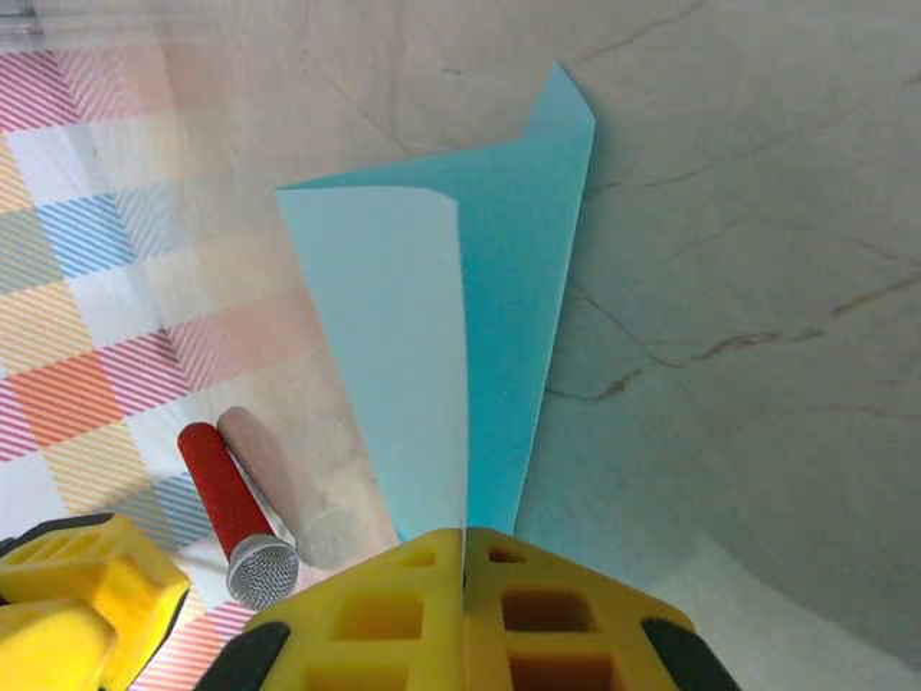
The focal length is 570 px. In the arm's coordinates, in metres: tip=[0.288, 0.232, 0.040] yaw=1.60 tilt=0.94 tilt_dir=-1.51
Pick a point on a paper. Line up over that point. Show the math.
Paper: pixel (515, 190)
Where the gripper would land: (587, 486)
Error right in the picture ≈ -0.013 m
Error up in the picture ≈ 0.055 m
Picture right, in the arm's axes = (cos(yaw), sin(yaw)) = (cos(1.60), sin(1.60)) = (-0.029, 1.000)
Picture up, in the arm's axes = (-sin(yaw), cos(yaw)) = (-1.000, -0.029)
Move = error right × picture right + error up × picture up = -0.013 × (-0.029, 1.000) + 0.055 × (-1.000, -0.029) = (-0.055, -0.015) m
Target = tip + move = (0.288, 0.232) + (-0.055, -0.015) = (0.233, 0.217) m
Distance to move = √((-0.055)² + (-0.015)²) = 0.057 m
Lined up to begin with (within 0.02 m)? 0.057 ≥ 0.02, so no
